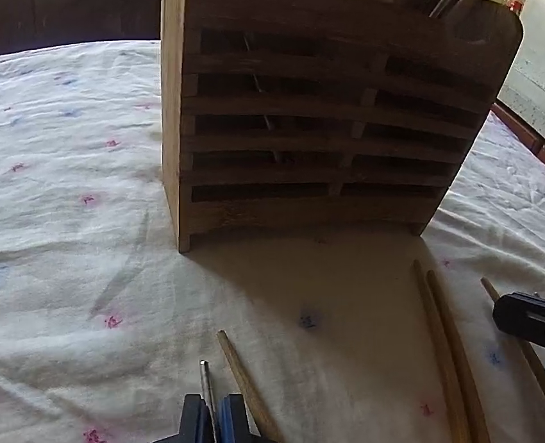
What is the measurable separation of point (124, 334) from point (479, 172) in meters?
0.330

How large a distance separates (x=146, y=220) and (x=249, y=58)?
10.0 centimetres

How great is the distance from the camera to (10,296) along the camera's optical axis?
140 millimetres

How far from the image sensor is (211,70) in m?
0.130

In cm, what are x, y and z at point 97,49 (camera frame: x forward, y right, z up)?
(37.0, -17.6, 19.5)

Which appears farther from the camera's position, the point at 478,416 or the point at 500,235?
the point at 500,235

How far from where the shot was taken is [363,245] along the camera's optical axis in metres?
0.212

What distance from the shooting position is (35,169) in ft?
0.679

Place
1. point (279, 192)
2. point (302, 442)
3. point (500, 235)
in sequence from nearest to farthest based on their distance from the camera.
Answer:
1. point (302, 442)
2. point (279, 192)
3. point (500, 235)

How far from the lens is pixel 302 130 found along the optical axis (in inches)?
6.30

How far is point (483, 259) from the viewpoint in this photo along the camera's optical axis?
9.24 inches

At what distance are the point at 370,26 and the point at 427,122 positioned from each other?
6.0 centimetres

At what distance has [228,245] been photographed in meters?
0.189

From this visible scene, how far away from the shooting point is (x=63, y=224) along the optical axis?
178mm

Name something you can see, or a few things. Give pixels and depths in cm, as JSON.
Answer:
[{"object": "thin metal chopstick", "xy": [205, 378], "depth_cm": 13.6}, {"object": "slatted wooden utensil holder", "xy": [327, 125], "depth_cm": 16.1}, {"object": "wooden chopstick", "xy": [240, 375], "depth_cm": 13.9}]

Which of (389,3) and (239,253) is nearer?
(389,3)

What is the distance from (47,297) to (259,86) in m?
0.120

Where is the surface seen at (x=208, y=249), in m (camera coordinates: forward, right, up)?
(0.185, -0.030, -0.013)
